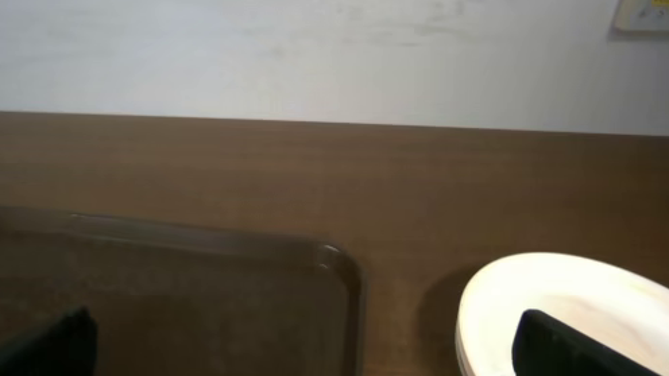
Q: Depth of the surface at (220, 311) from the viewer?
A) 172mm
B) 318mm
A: B) 318mm
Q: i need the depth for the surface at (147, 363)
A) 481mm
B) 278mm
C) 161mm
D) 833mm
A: B) 278mm
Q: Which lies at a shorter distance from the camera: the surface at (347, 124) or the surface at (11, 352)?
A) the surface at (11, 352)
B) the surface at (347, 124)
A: A) the surface at (11, 352)
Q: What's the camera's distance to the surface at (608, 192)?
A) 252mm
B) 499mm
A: B) 499mm
